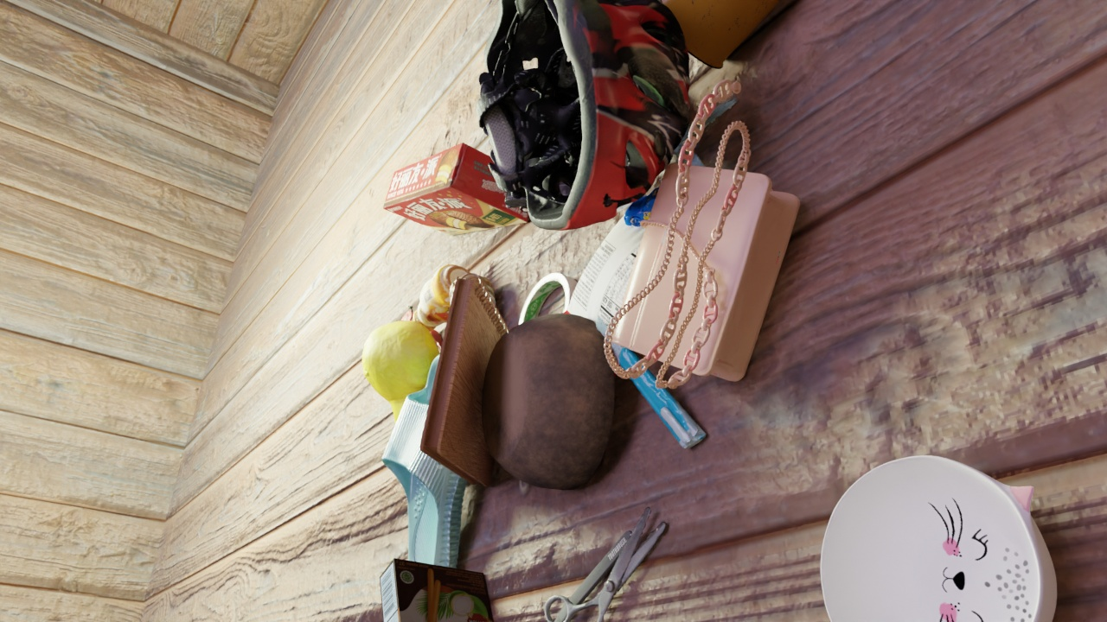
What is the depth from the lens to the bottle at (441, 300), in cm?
104.2
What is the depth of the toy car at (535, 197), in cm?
89.6
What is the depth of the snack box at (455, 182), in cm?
104.5
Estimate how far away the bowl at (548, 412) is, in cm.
72.3
